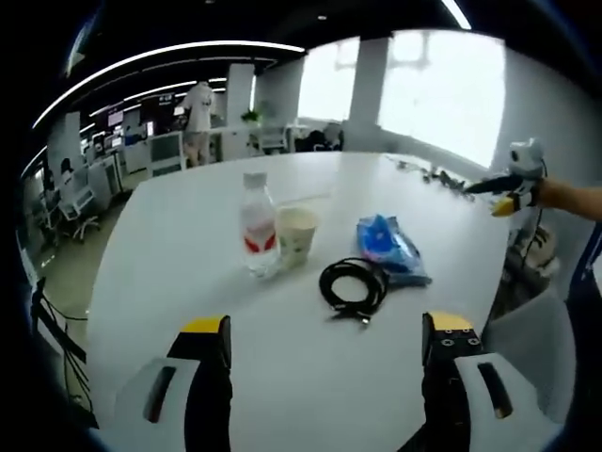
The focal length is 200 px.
[INFO] closer one (the blue packet, the surface at (291,338)): The surface at (291,338).
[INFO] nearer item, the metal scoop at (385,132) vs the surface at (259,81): Metal scoop not visible.
[INFO] paper cup (x, y): (295,234)
[INFO] which farther the surface at (353,311) or the white table at (188,245): The white table at (188,245).
[INFO] the standing person at (198,118) range from camera: 1774 mm.
